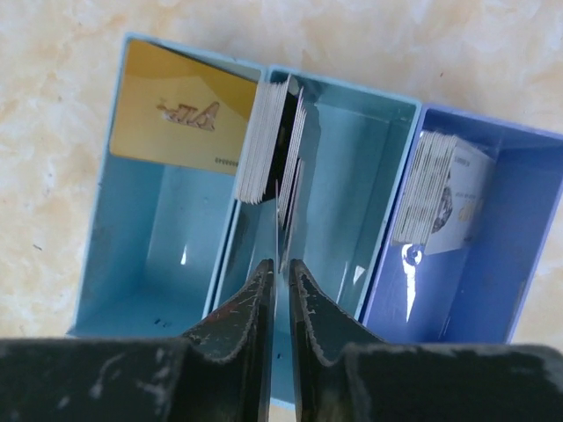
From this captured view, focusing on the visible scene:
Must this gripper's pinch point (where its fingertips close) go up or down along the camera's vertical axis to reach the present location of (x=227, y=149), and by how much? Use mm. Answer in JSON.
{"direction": "up", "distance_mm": 57}

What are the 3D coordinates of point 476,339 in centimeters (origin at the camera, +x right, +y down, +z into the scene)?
(11.1, 7.3, 21.2)

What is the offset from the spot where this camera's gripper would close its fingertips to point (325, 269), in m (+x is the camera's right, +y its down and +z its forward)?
(0.030, 0.019, 0.113)

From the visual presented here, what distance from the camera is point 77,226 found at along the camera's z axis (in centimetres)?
28.2

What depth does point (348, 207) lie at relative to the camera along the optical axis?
0.834 ft

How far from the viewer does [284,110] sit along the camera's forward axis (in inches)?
6.69

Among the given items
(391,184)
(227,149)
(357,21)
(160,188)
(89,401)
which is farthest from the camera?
(160,188)

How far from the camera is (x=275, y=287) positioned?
11.0 centimetres

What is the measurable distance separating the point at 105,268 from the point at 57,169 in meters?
0.101

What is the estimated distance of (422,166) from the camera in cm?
17.6

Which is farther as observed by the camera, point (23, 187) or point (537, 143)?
point (23, 187)

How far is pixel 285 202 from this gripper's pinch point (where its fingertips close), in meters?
0.038

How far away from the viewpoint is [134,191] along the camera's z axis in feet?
0.765

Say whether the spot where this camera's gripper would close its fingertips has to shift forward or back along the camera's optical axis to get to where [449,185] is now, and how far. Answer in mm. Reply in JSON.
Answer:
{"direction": "forward", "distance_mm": 30}

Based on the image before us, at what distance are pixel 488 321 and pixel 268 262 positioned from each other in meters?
0.143

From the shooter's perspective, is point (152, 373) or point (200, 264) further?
point (200, 264)

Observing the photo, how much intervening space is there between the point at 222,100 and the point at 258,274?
12.1 cm

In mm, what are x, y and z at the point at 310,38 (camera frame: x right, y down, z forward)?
(19, -112, 245)

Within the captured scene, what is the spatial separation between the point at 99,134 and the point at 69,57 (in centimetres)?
5.6

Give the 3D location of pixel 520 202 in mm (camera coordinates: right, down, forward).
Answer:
(130, -5, 201)

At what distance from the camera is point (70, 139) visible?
27.4 centimetres

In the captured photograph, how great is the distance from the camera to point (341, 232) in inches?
10.13

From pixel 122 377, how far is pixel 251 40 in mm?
252

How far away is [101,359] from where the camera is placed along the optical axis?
1.29 inches

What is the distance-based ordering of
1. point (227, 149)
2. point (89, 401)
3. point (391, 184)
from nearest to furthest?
point (89, 401) < point (391, 184) < point (227, 149)

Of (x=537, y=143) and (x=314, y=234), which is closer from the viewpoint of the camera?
(x=537, y=143)

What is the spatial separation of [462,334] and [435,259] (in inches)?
1.93
